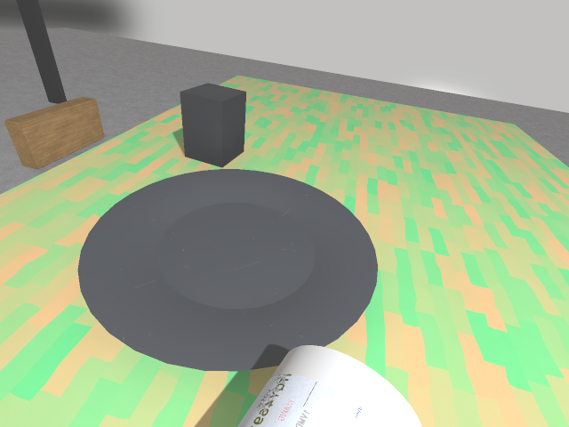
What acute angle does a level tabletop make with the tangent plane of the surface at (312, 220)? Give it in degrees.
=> 20°
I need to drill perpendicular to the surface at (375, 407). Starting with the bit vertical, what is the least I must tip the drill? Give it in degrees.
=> 14°
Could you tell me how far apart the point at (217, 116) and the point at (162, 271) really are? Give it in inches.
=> 7.2 inches
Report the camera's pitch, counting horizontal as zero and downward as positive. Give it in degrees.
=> 35°
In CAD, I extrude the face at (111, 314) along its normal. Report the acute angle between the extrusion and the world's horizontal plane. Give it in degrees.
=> 78°
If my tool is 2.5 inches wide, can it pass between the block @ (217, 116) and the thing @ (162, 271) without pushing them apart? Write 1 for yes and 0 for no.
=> 0
